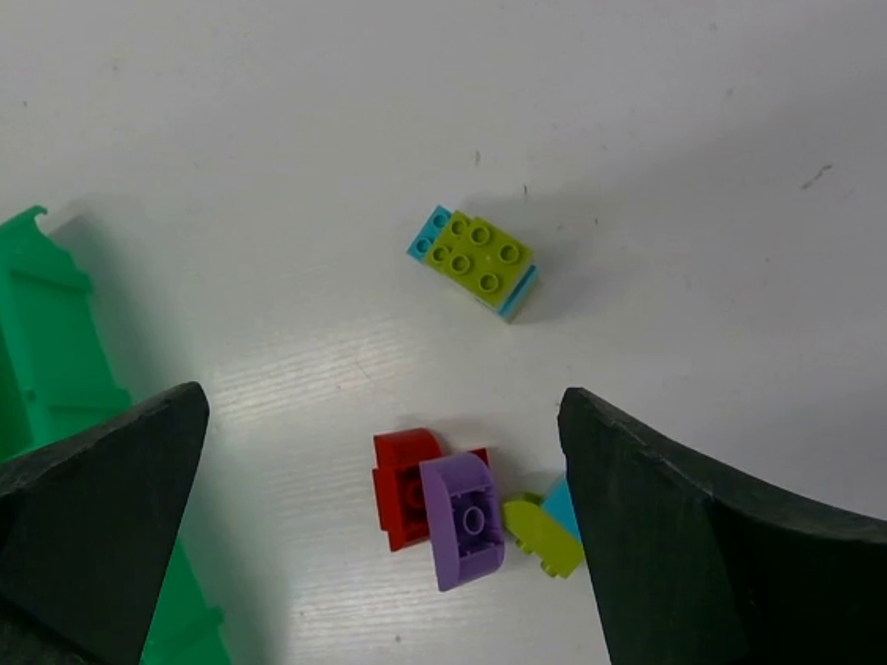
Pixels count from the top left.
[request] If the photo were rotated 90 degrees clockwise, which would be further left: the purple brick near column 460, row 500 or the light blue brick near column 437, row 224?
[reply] the purple brick
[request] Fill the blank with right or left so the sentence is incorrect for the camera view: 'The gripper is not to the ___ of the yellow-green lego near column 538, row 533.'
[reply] left
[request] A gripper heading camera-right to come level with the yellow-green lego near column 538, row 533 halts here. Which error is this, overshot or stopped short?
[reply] stopped short
